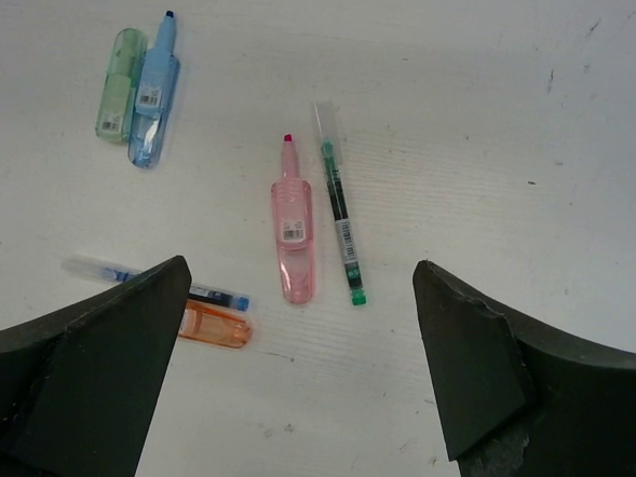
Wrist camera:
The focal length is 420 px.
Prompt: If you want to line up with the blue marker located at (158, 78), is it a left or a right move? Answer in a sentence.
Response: Pretty sure it's left.

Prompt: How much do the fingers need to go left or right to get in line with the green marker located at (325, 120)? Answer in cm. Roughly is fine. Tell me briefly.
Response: About 1 cm right, I think.

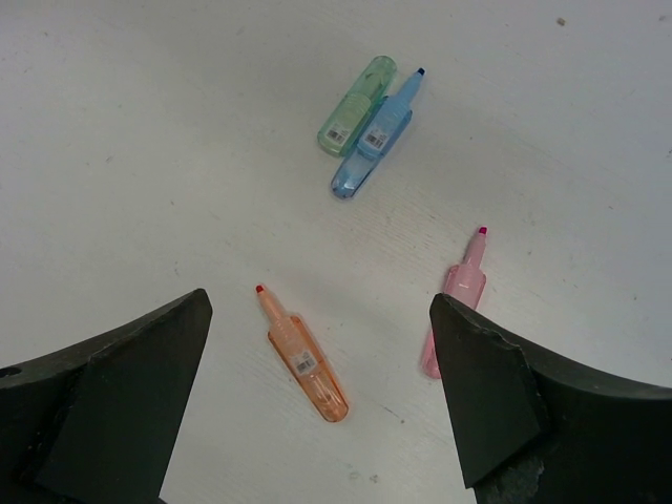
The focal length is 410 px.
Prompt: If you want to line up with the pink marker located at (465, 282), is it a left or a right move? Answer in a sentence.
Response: Pretty sure it's right.

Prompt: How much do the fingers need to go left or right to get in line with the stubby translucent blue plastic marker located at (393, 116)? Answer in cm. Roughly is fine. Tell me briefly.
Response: About 5 cm right, I think.

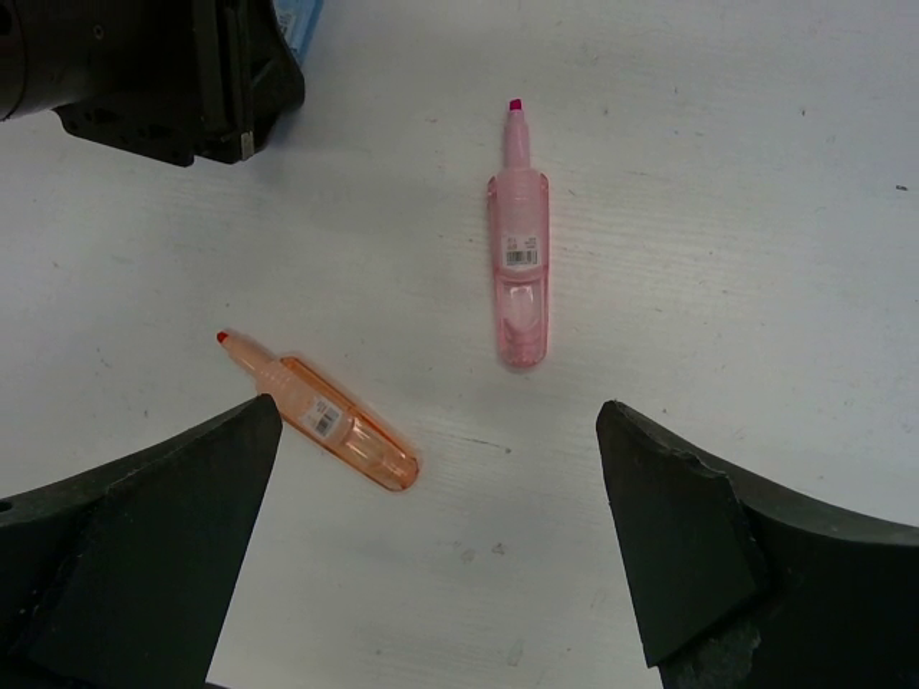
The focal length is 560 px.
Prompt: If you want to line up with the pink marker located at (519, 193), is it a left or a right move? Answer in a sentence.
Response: Pretty sure it's right.

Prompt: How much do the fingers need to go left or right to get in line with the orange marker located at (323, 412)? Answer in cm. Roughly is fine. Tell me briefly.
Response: About 6 cm left, I think.

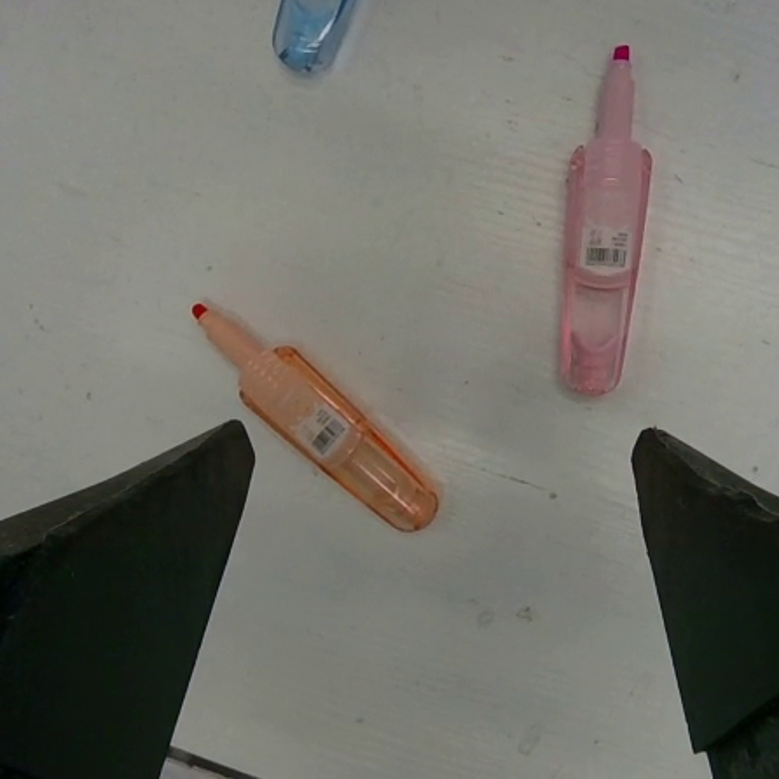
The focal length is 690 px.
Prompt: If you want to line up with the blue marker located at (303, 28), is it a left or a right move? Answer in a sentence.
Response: Pretty sure it's left.

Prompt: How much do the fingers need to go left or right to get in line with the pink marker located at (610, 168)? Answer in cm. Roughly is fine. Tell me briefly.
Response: About 5 cm right, I think.

